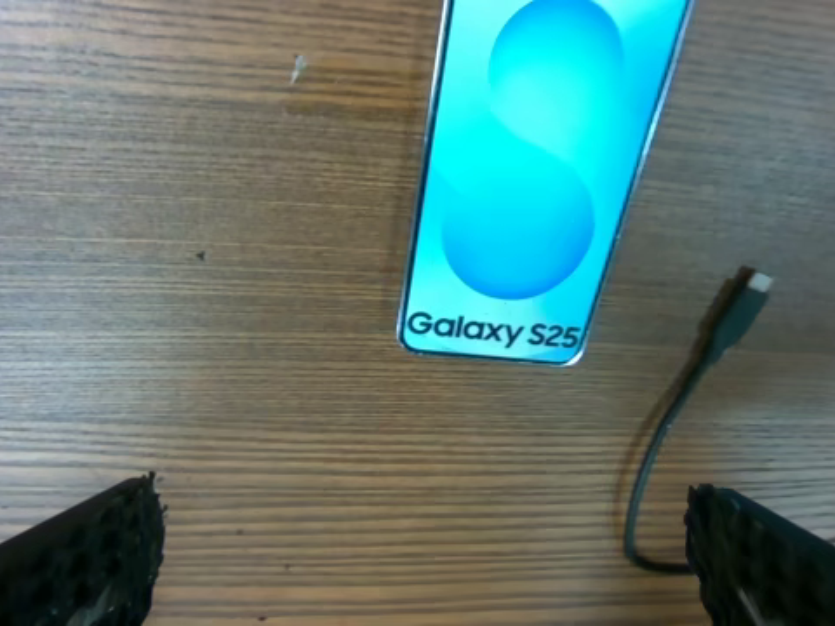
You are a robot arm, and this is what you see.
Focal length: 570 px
> Does the TCP fall short of the phone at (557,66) after 66 mm along its heading?
Yes.
> Where does the phone sit laterally compared with the fingertips? Tell me briefly.
It comes to 36 mm right.
> How big a vertical shift, in the gripper frame, aims the gripper at the phone? Tell me briefly.
That's 65 mm up, gripper frame.
